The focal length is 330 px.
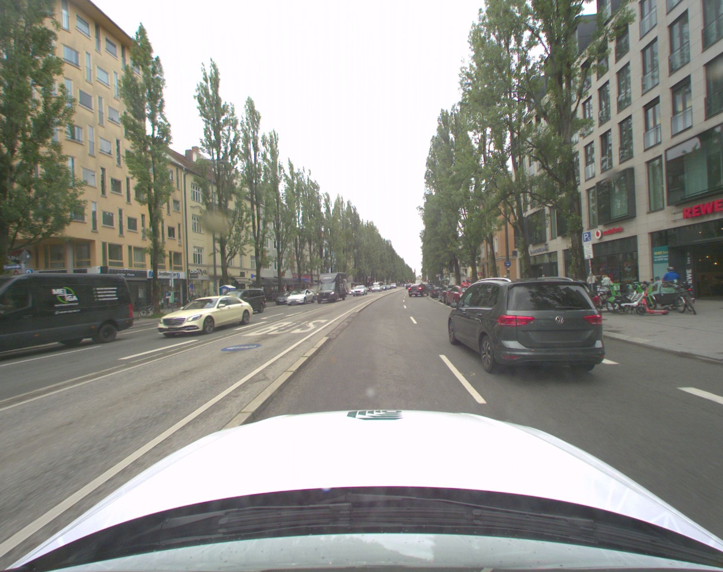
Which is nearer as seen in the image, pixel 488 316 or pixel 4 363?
pixel 488 316

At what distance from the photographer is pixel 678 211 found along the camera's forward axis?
58.5ft

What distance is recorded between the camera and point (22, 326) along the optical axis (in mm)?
10363

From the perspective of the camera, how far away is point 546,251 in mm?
32408

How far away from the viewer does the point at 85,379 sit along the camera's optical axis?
6.14m

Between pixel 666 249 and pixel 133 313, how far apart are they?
27.9 m

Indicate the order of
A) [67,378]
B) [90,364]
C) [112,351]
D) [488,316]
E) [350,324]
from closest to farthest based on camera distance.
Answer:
[488,316]
[67,378]
[90,364]
[112,351]
[350,324]

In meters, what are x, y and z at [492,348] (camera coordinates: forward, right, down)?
(5.52, 2.19, 1.03)

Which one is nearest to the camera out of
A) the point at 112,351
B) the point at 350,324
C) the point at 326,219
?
the point at 112,351

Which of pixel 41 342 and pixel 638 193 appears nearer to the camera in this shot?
pixel 41 342

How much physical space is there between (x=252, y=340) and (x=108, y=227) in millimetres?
27245

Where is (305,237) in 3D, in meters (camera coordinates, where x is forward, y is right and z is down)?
(55.07, -9.18, -7.82)

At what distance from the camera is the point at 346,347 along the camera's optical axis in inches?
326

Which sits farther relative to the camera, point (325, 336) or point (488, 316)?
point (325, 336)

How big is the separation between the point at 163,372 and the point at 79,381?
50.9 inches

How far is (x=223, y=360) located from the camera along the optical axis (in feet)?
23.1

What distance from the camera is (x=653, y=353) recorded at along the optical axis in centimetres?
677

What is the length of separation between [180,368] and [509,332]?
6034 mm

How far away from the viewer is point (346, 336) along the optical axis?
1024 cm

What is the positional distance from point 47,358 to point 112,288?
4138 millimetres

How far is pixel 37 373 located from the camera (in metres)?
7.75

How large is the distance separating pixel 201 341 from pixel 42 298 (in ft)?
16.9

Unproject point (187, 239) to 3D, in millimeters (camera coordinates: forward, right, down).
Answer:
(38437, -19793, -5220)
